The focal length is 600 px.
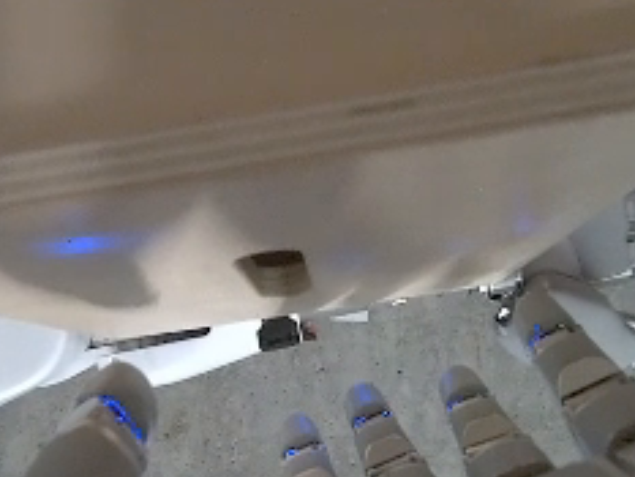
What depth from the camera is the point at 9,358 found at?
0.264 metres

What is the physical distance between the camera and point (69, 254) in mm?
113

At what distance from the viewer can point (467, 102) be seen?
0.291 ft

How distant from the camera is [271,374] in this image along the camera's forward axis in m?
0.770

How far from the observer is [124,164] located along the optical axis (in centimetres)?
8.8

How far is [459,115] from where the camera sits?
0.089 metres

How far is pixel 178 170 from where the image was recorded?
0.290ft

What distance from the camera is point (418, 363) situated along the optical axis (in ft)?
2.723

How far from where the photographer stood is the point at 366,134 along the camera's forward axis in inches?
3.48
